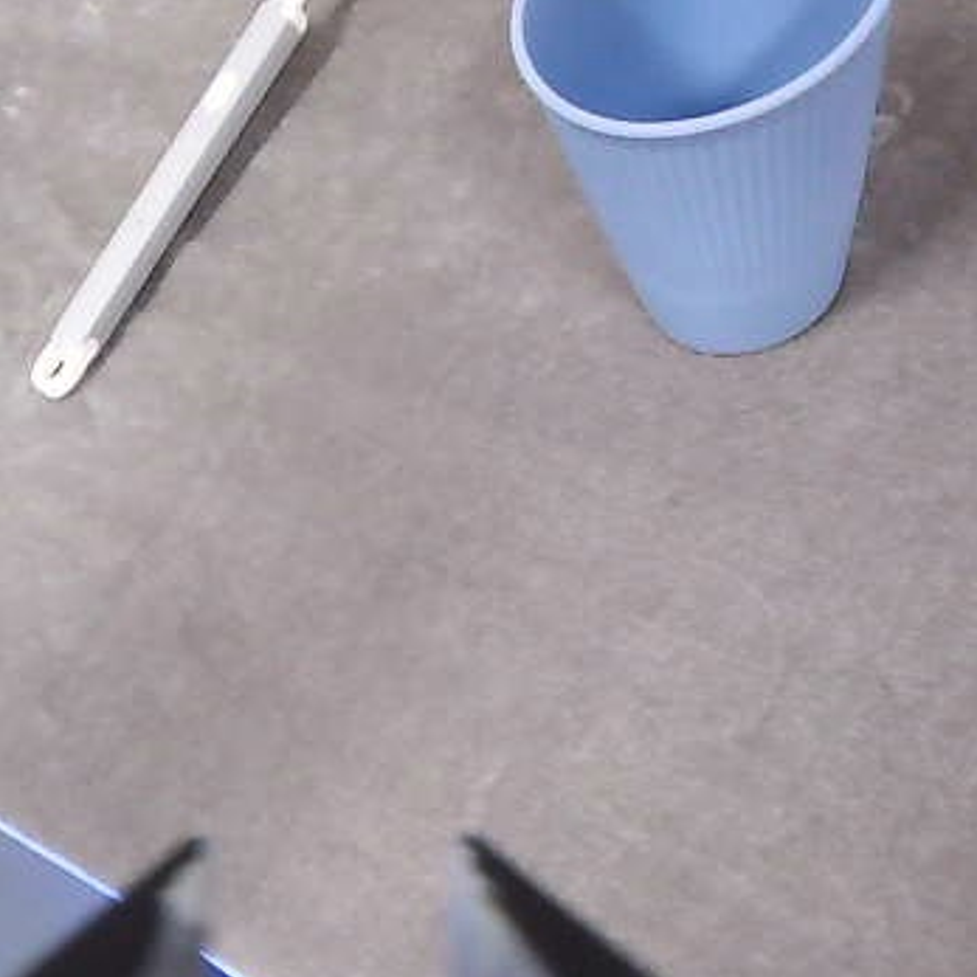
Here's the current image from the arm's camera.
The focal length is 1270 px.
> What lateral offset do the fingertips have to make up to be aligned with the handle? Give it in mm.
That's 24 mm to the left.
> What's the approach-axis offset to the handle from the fingertips? Give it in mm.
I'd say 392 mm.
> Is the blue cup left or right of the gripper, and by how much? Give it in mm.
Approximately 100 mm to the right.
> gripper cam: up or down to line up with the handle?
Needs to go up.
> would 200 mm of forward travel leave the gripper short of the blue cup
Yes or no?
yes
